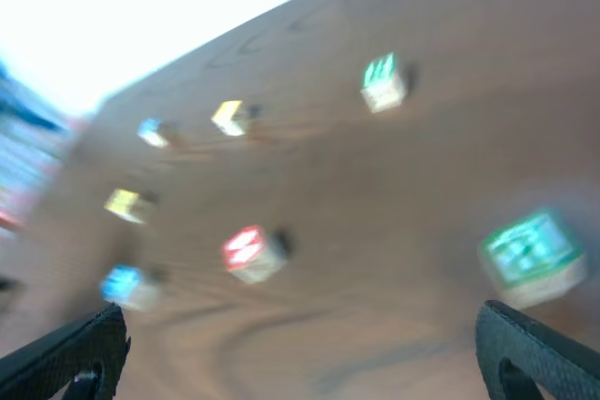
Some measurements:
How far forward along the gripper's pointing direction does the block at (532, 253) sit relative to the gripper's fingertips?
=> ~7.4 centimeters
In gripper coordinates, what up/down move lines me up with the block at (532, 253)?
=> 2.4 centimeters down
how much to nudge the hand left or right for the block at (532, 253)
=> 11.3 centimeters to the right
